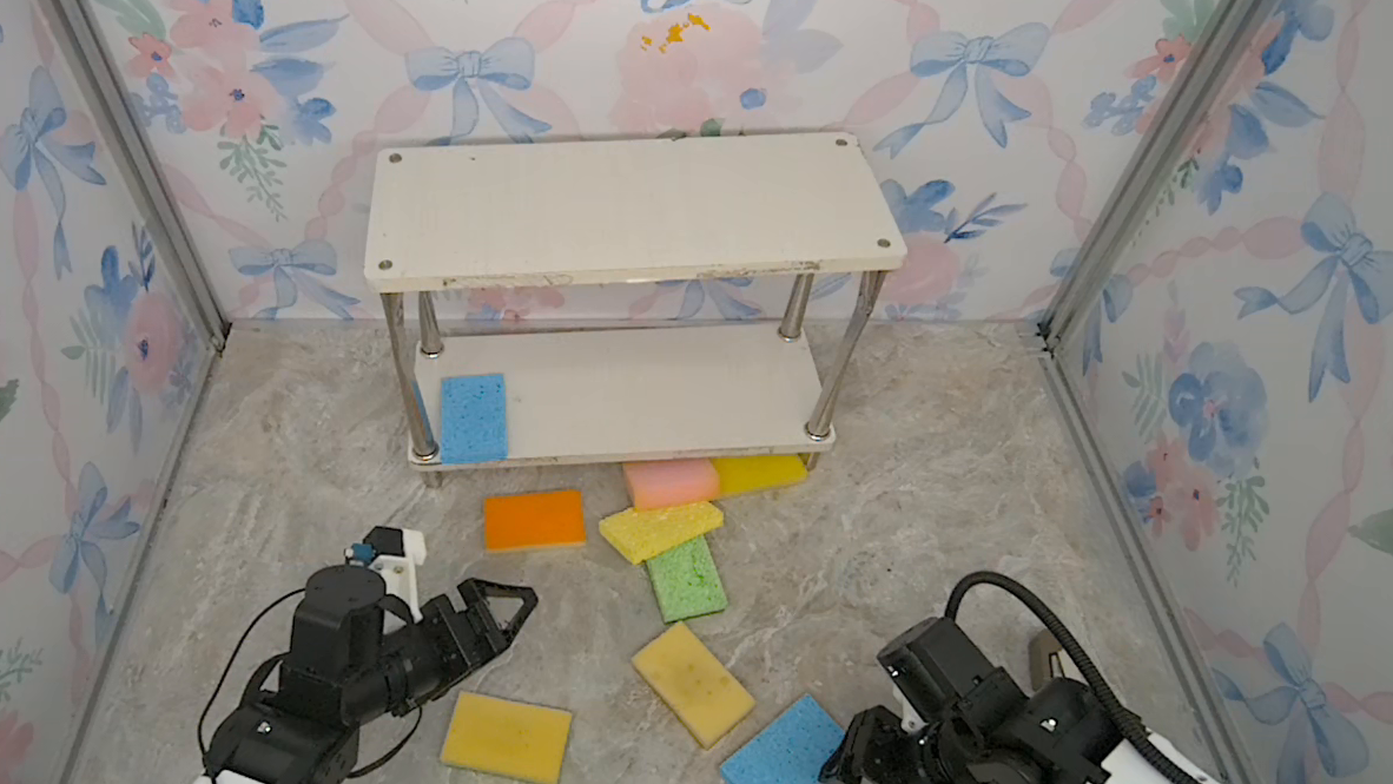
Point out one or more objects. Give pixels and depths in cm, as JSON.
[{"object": "yellow sponge", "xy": [691, 682], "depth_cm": 89.3}, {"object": "yellow sponge", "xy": [527, 742], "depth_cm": 85.6}, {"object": "orange sponge", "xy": [521, 520], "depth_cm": 102.9}, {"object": "green sponge", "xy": [686, 580], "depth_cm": 96.7}, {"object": "white two-tier metal shelf", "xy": [464, 210], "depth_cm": 85.1}]
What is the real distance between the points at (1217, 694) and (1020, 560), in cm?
23.9
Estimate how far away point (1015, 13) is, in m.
0.933
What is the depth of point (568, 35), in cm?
95.3
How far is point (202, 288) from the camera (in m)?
1.194
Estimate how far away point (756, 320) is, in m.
1.261
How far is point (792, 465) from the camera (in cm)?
106.2
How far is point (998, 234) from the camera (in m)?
1.151
